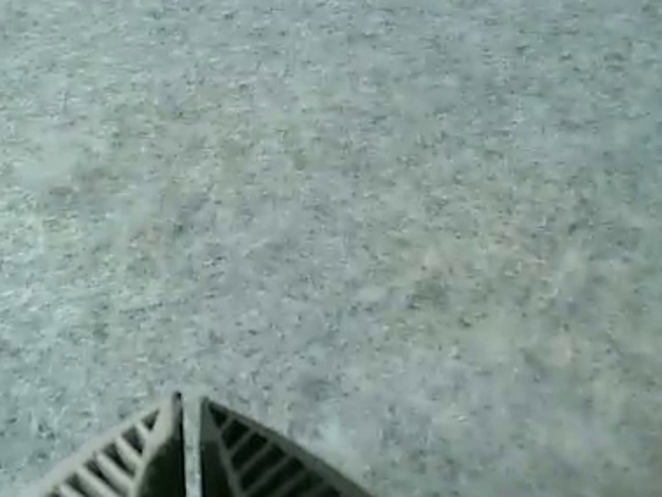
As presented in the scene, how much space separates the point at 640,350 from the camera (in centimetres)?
21.3

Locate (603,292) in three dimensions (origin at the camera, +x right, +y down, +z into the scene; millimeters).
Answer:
(75, 12, 226)

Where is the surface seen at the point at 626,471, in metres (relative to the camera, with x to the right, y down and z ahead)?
(0.069, 0.053, 0.192)

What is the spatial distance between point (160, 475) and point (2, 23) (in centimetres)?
31.9

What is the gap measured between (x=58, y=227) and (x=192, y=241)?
2.05 inches

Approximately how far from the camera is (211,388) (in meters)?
0.222

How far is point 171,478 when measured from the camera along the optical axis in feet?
0.373

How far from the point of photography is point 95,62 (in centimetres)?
33.6

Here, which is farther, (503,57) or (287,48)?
(287,48)

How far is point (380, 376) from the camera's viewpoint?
21.7cm

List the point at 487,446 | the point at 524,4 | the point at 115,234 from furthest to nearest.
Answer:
the point at 524,4, the point at 115,234, the point at 487,446

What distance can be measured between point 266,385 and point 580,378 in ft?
0.273

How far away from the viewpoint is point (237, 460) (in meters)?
0.112

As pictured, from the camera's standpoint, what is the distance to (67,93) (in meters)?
0.325

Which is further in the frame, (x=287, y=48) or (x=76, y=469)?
(x=287, y=48)

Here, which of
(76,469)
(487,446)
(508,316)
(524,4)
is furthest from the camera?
(524,4)

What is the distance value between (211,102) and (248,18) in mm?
54

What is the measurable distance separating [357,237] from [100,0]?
0.199m

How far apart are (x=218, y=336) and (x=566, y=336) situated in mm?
98

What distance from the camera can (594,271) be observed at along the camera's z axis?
9.09 inches

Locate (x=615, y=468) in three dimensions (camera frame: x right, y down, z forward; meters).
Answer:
(0.067, 0.052, 0.193)

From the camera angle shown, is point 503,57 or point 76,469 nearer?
point 76,469

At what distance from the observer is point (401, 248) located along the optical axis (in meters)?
0.246
